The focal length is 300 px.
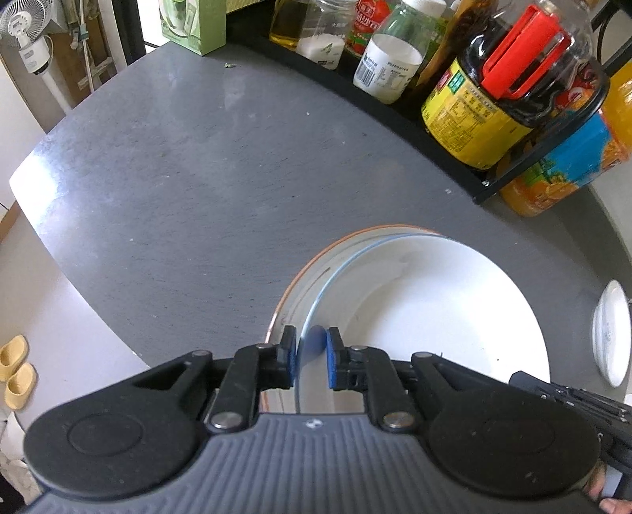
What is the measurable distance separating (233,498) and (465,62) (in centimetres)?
29.9

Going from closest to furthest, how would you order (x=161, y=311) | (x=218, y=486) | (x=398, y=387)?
(x=218, y=486), (x=398, y=387), (x=161, y=311)

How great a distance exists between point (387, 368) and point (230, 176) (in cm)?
20.0

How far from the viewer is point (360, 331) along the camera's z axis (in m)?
0.177

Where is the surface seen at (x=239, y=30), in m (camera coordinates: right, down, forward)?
(-0.089, -0.279, 0.264)

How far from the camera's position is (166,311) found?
0.189 m

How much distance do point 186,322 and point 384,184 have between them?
0.203m

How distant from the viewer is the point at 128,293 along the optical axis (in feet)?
0.609

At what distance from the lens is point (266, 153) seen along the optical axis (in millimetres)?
241

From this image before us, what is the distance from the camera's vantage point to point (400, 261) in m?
0.185

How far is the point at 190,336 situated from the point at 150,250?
0.238ft

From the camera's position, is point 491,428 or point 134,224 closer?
point 491,428

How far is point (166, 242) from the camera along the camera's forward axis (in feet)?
0.664

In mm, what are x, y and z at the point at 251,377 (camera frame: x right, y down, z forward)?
(-17, 33, 77)

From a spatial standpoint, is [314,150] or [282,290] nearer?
[282,290]

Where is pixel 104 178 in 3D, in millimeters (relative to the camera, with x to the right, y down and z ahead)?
(-185, -73, 204)

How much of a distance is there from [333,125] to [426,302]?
187 millimetres

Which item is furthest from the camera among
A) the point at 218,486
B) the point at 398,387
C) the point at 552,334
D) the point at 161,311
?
the point at 552,334

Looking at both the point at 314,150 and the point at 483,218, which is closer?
the point at 314,150

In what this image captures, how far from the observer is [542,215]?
0.310 meters

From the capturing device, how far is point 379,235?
0.187m

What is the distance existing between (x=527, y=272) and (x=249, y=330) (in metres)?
0.304

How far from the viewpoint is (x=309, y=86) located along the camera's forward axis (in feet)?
0.907
